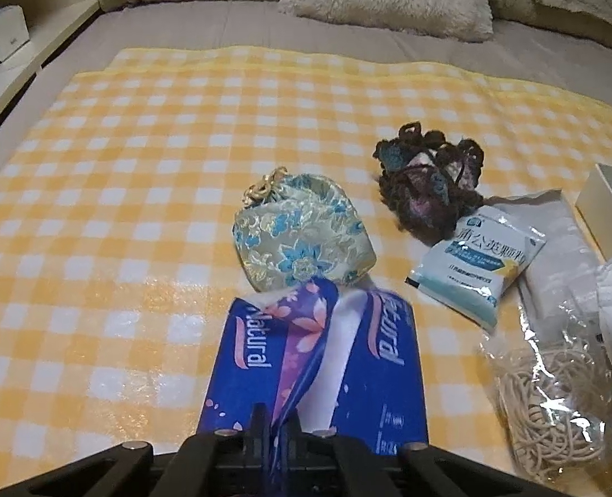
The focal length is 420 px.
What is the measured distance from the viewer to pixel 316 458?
3.90 inches

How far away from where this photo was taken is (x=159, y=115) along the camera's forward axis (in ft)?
1.273

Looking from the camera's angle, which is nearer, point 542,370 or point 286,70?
point 542,370

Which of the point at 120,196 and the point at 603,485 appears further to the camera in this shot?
the point at 120,196

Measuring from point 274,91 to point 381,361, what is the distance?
1.156ft

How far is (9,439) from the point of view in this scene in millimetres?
168

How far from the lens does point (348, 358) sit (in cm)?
16.3

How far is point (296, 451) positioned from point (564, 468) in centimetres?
18.1

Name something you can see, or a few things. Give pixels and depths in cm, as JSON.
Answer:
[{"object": "tissue pack", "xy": [316, 373], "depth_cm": 15.5}]

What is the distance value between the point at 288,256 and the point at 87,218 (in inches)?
6.23

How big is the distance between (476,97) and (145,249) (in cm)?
40.9

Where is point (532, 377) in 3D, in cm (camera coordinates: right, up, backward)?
(13.1, -6.8, -20.7)

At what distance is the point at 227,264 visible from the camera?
26.7 cm

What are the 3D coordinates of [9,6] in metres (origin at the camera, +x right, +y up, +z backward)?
(-0.447, 0.414, -0.462)

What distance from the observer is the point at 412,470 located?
8.1 cm

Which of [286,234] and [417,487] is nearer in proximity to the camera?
[417,487]

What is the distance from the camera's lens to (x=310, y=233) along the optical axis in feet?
0.802

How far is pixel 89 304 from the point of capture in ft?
0.765
